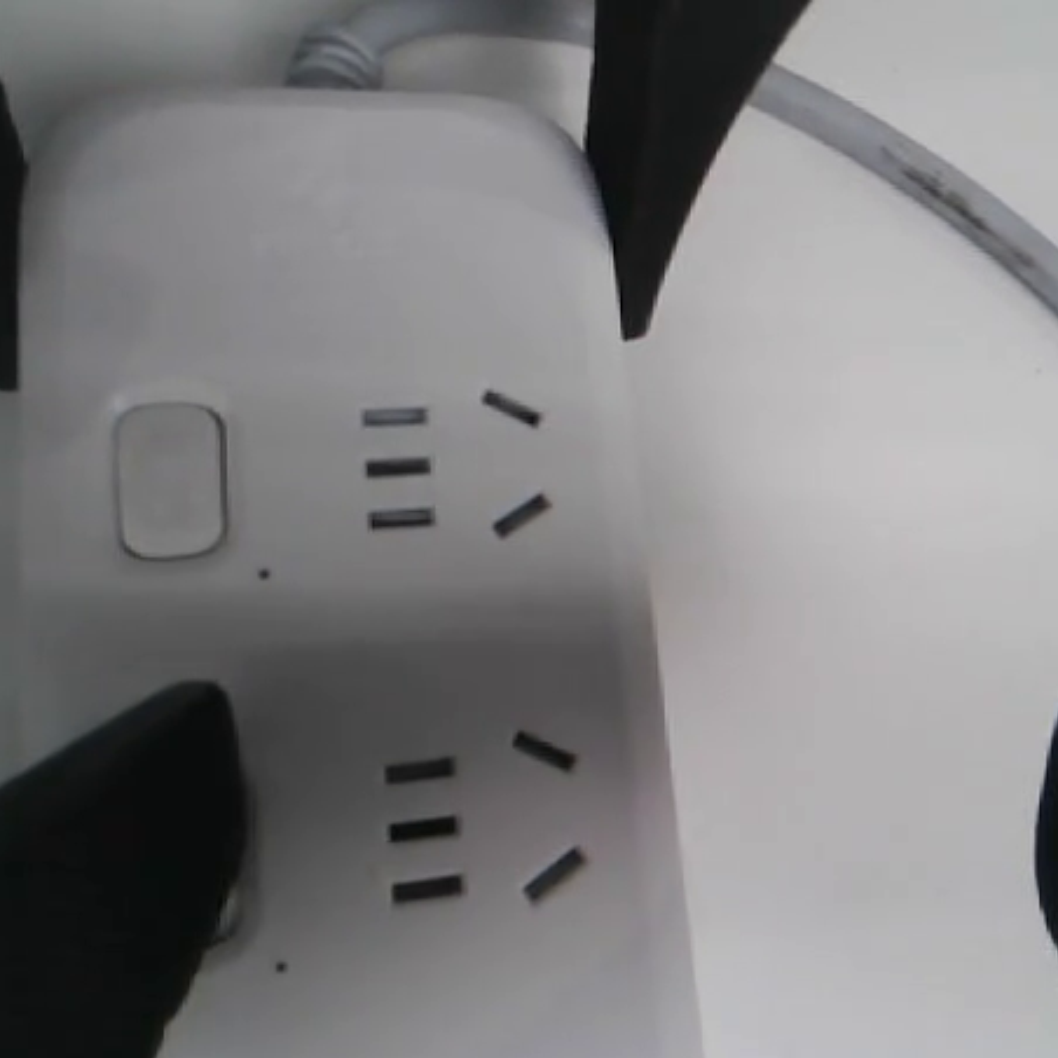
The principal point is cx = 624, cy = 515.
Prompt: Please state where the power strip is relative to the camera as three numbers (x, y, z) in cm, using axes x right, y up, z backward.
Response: -3.1, 0.7, -12.4

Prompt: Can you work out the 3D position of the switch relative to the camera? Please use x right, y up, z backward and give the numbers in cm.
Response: -4.7, 0.7, -12.0

